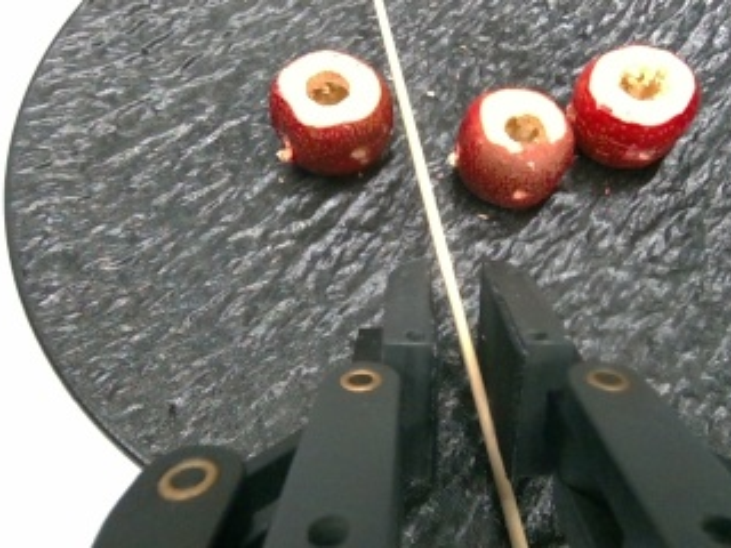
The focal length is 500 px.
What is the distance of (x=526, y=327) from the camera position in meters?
0.075

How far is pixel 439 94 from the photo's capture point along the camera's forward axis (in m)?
0.145

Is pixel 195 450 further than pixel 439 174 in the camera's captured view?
No

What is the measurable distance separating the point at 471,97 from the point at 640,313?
0.077 metres

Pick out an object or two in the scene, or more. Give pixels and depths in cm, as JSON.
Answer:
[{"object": "thin wooden skewer", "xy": [423, 195], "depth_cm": 12.9}, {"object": "round black slate plate", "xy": [147, 284], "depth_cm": 11.5}]

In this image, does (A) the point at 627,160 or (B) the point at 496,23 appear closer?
(A) the point at 627,160

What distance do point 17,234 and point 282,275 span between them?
0.058m

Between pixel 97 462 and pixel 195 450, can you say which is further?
pixel 97 462

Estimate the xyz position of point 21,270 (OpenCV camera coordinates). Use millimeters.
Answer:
(-73, -1, 111)

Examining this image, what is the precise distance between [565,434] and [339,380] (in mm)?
33

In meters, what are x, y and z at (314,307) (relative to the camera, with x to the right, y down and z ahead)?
(-0.012, 0.008, 0.116)

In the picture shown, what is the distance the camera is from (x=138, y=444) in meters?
0.095

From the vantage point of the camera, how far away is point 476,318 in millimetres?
100

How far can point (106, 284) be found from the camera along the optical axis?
0.370 feet

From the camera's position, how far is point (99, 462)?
4.59 inches

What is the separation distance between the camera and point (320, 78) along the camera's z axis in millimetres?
125

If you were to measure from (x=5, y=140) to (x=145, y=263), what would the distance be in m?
0.078

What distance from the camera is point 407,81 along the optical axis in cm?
14.7
